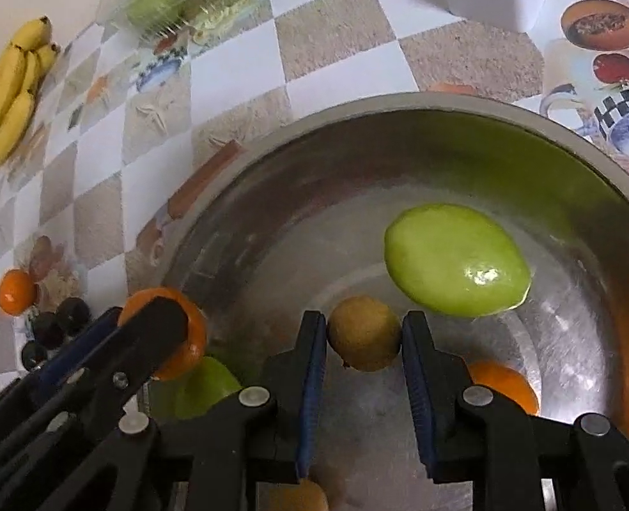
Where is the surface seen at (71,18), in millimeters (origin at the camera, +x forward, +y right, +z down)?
(346, -309, -276)

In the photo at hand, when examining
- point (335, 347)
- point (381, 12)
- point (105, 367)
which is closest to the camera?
point (105, 367)

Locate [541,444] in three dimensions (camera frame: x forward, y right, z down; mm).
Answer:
(65, 46, 41)

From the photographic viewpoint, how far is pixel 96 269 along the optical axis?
247 mm

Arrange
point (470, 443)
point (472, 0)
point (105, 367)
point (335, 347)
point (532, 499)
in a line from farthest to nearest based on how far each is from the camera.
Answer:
point (472, 0)
point (335, 347)
point (105, 367)
point (470, 443)
point (532, 499)

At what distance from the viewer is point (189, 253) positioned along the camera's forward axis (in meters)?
0.17

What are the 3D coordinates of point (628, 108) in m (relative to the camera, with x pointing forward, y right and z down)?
(0.127, 0.142, -0.065)

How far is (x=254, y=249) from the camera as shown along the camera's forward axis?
18.5cm

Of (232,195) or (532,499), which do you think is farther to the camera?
(232,195)

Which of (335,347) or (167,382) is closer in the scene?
(335,347)

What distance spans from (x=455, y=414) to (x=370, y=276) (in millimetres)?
93

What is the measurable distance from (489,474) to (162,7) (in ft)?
1.05

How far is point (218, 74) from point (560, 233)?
0.22 meters

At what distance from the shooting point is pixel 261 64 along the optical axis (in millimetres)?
217

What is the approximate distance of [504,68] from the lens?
15.7cm

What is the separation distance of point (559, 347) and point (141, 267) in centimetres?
22.5

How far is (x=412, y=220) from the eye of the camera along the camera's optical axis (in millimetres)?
130

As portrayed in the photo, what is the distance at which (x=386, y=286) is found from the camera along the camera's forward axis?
6.40 inches

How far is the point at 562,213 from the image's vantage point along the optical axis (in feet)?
0.42

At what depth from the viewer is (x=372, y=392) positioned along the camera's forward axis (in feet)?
0.52

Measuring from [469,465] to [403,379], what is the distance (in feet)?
0.28

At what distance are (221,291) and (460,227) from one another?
0.12 metres

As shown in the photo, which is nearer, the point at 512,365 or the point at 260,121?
the point at 512,365
